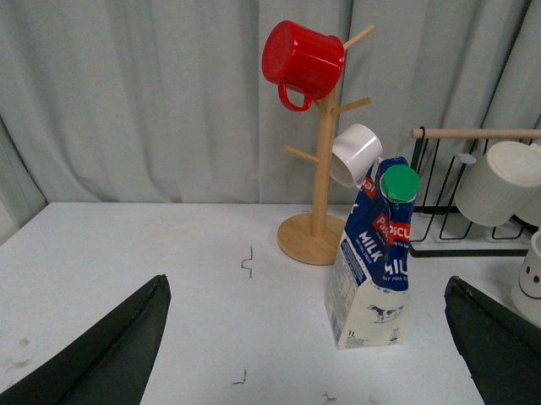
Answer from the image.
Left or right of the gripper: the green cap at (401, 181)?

right

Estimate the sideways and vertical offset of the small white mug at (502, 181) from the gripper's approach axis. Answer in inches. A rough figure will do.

right 11 inches, down 4 inches

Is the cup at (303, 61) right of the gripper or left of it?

right

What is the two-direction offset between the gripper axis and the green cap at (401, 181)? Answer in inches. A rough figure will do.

right 4 inches, down 2 inches

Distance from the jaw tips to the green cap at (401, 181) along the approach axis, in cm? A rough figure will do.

around 18 centimetres

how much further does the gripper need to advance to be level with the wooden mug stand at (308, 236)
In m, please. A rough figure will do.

around 0.36 metres

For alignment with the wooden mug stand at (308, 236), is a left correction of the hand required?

nope

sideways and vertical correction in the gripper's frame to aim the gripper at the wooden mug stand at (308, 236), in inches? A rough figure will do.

right 2 inches, down 9 inches

